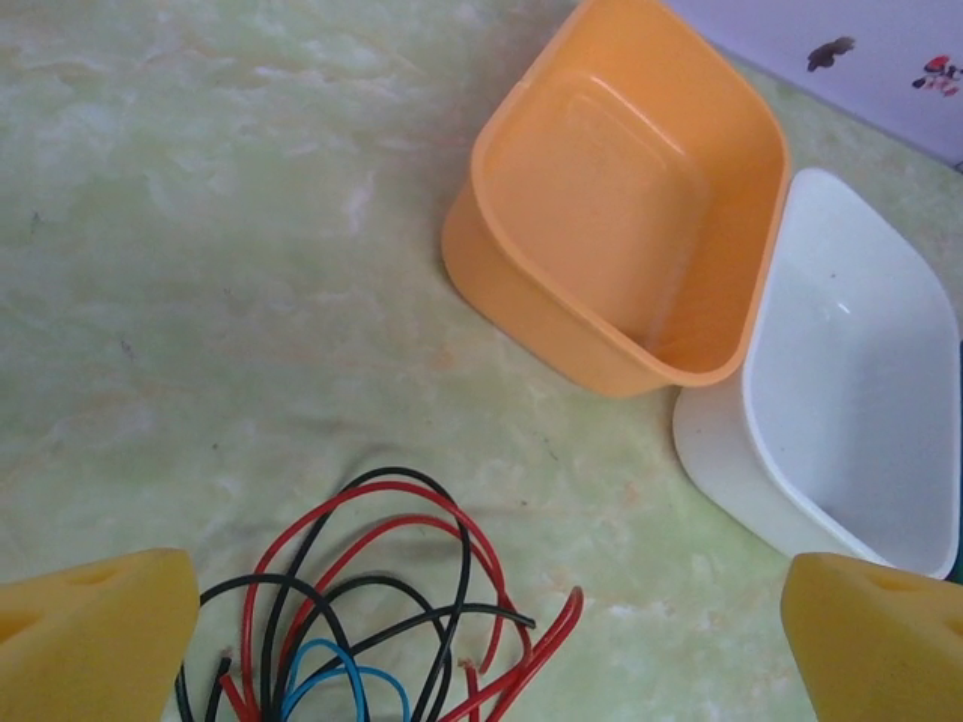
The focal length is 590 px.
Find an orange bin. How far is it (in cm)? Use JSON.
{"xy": [613, 221], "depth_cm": 37.0}
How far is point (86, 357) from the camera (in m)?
0.22
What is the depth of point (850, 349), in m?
0.43
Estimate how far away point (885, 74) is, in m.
0.59
